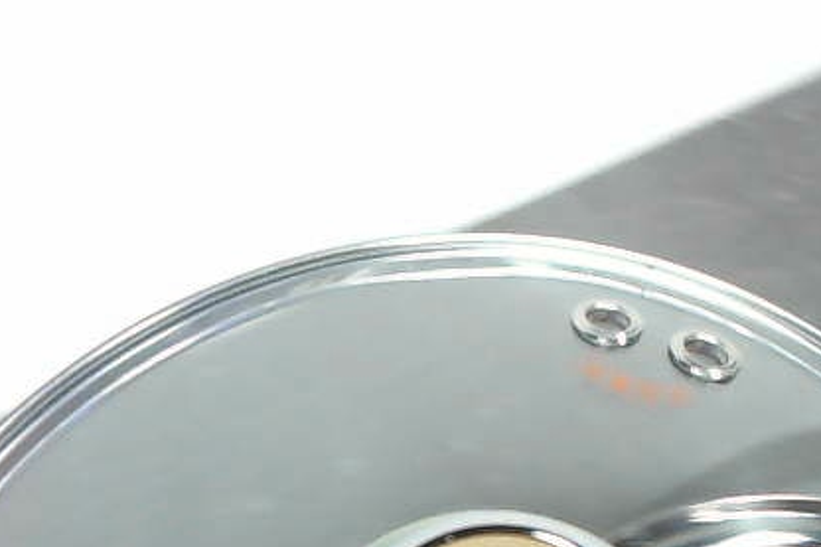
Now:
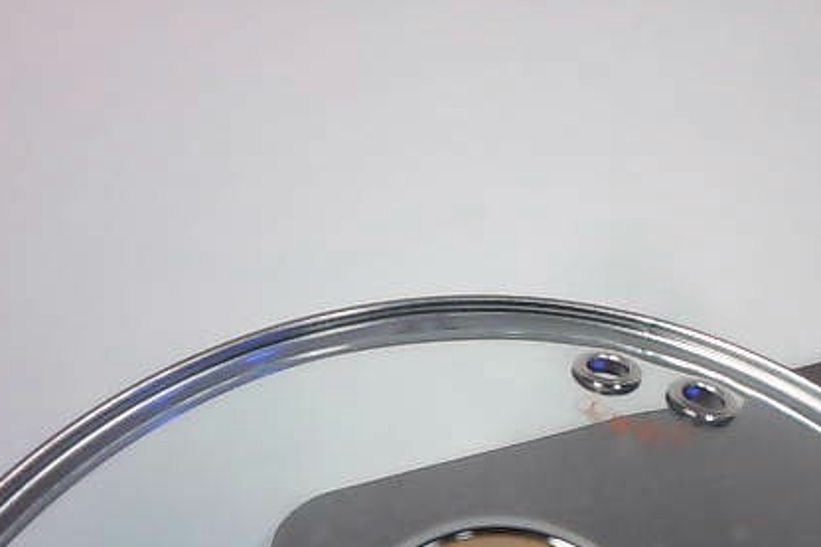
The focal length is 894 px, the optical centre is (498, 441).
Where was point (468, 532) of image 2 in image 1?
moved
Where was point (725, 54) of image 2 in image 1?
out of view
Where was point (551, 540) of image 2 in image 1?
moved
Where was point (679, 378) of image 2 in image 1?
moved
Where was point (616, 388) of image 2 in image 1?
moved
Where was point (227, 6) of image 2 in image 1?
out of view
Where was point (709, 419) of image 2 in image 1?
moved
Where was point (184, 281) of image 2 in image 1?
out of view
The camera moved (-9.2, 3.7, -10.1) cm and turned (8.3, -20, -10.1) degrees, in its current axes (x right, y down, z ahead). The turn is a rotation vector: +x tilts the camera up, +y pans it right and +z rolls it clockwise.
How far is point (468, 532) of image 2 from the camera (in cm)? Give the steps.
Same point in image 1: it moved, so can't triangulate
Estimated depth ≈ 12.0 cm
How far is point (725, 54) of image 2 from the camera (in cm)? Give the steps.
Same point in image 1: out of view, so can't triangulate
Estimated depth ≈ 71.2 cm
